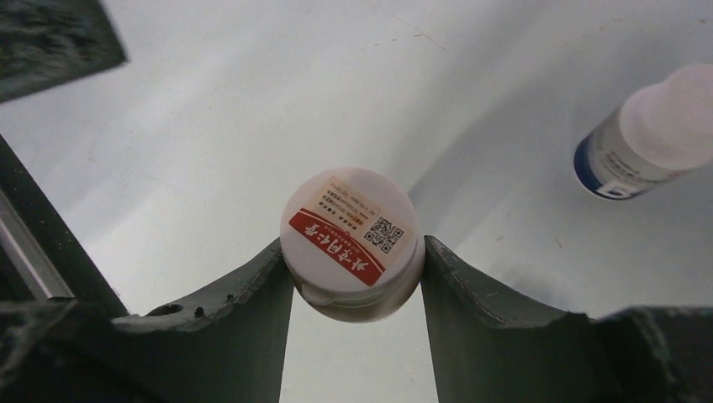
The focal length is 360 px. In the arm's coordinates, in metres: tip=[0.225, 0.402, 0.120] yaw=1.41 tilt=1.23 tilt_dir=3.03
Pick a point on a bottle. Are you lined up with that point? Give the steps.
Bottle: pixel (649, 143)
Going straight down, the gripper lands at: (358, 244)
Offset right in the picture ≈ 0.147 m
Offset up in the picture ≈ 0.057 m
Picture right, in the arm's axes = (cos(yaw), sin(yaw)) = (cos(1.41), sin(1.41)) = (0.160, 0.987)
Picture up, in the arm's axes = (-sin(yaw), cos(yaw)) = (-0.987, 0.160)
Move = offset right × picture right + offset up × picture up = 0.147 × (0.160, 0.987) + 0.057 × (-0.987, 0.160) = (-0.033, 0.154) m
Goal = tip + move = (0.225, 0.402) + (-0.033, 0.154) = (0.192, 0.556) m
Distance to move = √((-0.033)² + 0.154²) = 0.157 m
Lined up (within 0.02 m)? 0.157 ≥ 0.02, so no
